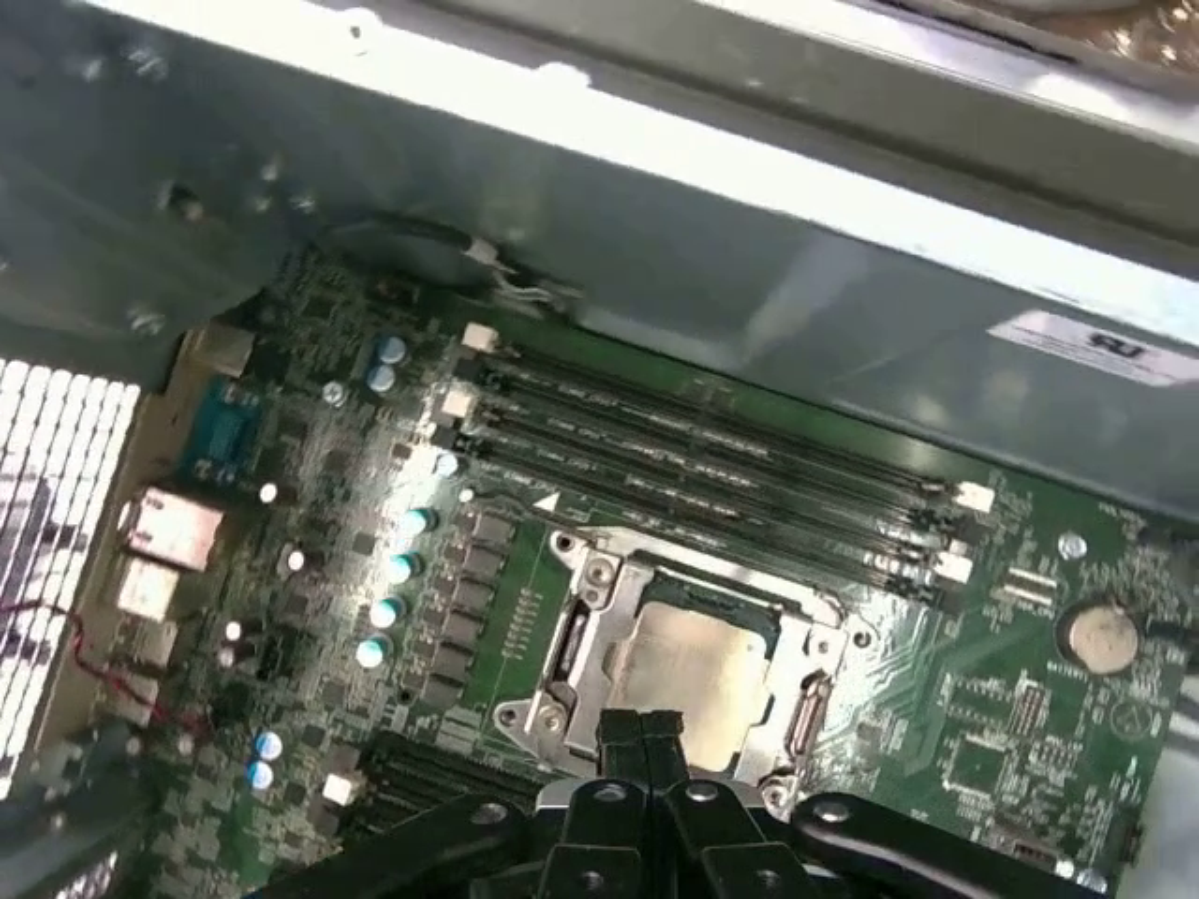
i wonder if the round coin battery is wider than 4.6 cm
Format: JSON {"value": false}
How far does the round coin battery lie from the point of view of this shot? In cm, please. Format: JSON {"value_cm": 21.6}
Distance between the cover at column 568, row 647 and the round coin battery at column 1102, row 639 please
In cm, please. Format: JSON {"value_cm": 15.7}
